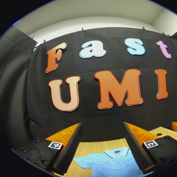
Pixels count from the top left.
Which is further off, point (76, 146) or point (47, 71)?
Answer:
point (47, 71)
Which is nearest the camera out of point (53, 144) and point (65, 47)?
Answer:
point (53, 144)
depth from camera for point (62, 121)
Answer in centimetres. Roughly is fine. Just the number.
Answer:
65
